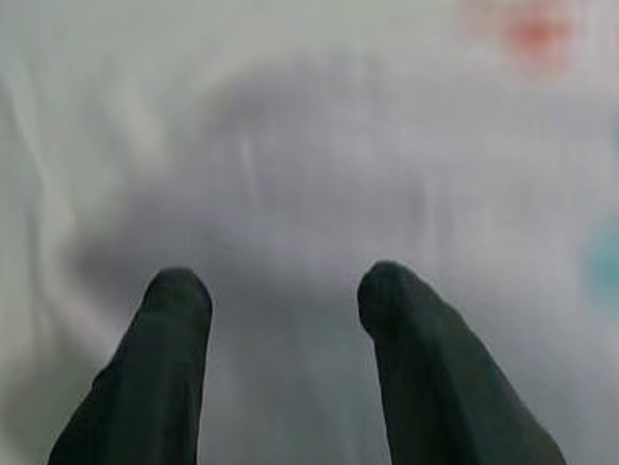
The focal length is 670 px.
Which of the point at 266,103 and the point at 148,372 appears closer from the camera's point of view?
the point at 148,372

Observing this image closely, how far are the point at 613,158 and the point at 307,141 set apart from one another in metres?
0.098

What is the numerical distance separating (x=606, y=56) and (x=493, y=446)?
0.696ft

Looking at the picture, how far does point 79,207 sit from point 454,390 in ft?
1.322

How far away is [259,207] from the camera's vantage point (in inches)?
9.29

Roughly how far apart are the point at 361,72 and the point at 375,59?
0.040 feet

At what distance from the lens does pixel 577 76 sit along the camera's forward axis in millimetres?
235

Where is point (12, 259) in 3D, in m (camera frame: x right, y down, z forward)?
(-0.185, 0.017, 0.400)

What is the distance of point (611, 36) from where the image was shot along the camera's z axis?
258 mm

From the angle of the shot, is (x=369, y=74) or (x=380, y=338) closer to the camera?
(x=380, y=338)

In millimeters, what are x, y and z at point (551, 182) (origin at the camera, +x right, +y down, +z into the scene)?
(69, -15, 200)

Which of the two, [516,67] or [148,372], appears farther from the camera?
[516,67]

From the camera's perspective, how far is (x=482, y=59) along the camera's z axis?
0.828 feet

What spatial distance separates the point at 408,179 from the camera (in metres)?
0.216

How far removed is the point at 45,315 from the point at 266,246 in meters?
0.196

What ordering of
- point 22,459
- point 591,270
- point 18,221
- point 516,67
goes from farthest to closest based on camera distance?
point 18,221 > point 22,459 > point 516,67 > point 591,270

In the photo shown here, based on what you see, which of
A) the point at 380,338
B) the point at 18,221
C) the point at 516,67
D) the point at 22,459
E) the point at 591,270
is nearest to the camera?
the point at 380,338

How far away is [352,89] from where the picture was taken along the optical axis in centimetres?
25.0

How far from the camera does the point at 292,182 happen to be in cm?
23.4

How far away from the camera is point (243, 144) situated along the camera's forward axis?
0.851 feet

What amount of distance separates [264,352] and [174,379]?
14.7 cm

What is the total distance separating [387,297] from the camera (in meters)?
0.101

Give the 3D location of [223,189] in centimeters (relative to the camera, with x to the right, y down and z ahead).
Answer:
(-3.3, -1.7, 25.0)
